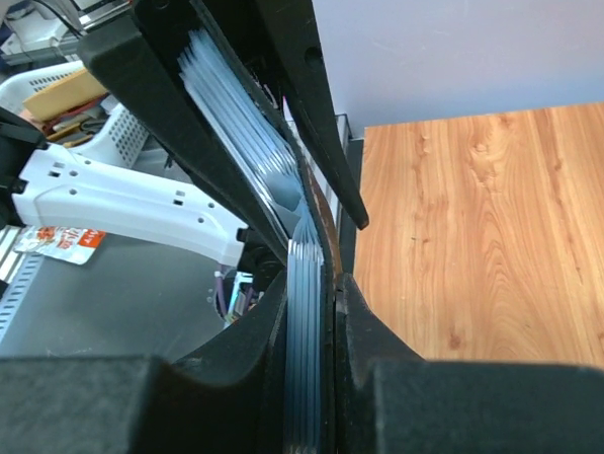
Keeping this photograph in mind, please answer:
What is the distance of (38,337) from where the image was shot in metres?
0.612

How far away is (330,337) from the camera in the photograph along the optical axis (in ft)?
0.355

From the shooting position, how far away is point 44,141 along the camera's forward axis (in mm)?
401

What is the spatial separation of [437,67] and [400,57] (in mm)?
56

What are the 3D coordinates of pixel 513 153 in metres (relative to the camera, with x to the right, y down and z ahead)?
(0.284, -0.098, 0.561)

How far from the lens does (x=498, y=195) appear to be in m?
0.532

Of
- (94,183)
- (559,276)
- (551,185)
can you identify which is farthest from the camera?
(551,185)

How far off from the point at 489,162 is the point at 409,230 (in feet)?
0.486

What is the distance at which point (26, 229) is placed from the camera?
74.3cm

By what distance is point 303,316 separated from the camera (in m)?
0.111

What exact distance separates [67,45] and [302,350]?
3.866 feet

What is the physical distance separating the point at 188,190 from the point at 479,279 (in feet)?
1.063

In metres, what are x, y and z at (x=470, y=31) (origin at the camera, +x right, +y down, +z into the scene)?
(0.223, -0.257, 0.555)

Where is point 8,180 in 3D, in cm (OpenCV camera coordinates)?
(-23.8, -3.8, 37.1)

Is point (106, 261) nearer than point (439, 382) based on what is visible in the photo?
No

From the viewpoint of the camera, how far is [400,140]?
63.5cm

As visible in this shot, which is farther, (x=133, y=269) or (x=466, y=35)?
(x=133, y=269)

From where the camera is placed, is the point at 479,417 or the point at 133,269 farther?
the point at 133,269

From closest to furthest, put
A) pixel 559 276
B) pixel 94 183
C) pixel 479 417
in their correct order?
1. pixel 479 417
2. pixel 94 183
3. pixel 559 276

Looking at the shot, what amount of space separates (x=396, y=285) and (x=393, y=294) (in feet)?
0.040

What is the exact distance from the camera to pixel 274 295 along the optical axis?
0.383 ft

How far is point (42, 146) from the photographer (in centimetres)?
39.8

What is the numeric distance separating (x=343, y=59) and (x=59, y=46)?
30.50 inches
